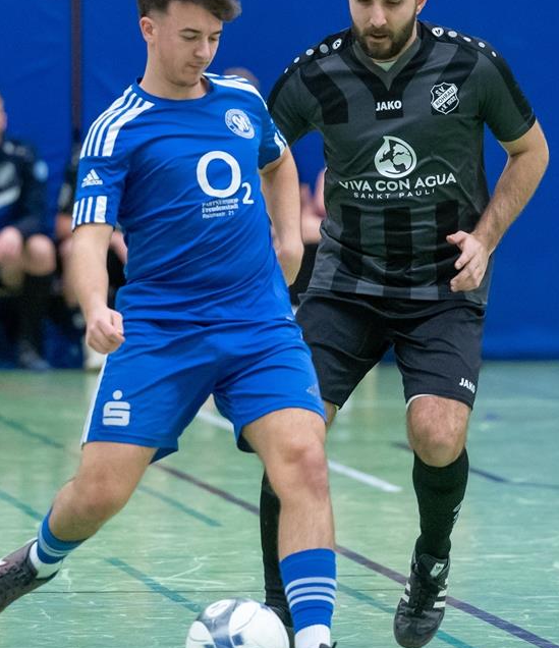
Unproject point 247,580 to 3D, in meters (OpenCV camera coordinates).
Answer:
(-0.11, 0.87, 11.60)

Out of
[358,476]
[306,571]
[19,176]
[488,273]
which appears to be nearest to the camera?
[306,571]

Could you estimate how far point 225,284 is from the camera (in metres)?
9.19

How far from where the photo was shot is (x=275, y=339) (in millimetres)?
9219

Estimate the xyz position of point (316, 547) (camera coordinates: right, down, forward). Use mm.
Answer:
(95, 579, 8822)

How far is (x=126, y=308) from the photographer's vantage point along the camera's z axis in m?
9.21

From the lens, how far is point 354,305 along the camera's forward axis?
10415mm

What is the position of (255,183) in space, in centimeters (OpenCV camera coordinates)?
(-7, -39, 937)

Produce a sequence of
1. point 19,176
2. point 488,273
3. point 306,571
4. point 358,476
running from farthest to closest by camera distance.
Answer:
point 19,176 > point 358,476 > point 488,273 > point 306,571

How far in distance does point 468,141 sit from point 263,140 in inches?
39.0

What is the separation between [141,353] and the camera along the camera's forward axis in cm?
905

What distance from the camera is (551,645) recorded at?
32.5ft

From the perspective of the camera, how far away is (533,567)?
12.2 meters

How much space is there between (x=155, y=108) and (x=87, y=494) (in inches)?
42.1

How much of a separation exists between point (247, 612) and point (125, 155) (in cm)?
126

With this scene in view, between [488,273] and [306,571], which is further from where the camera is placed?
[488,273]

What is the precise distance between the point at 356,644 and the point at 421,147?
1.54 meters

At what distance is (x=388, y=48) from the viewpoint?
10266 mm

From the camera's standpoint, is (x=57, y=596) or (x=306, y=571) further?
(x=57, y=596)

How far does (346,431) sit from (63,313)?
6190 mm

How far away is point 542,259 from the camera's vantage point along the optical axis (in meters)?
26.2

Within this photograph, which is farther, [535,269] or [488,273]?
[535,269]

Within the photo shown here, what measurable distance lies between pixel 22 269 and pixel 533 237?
4274 millimetres
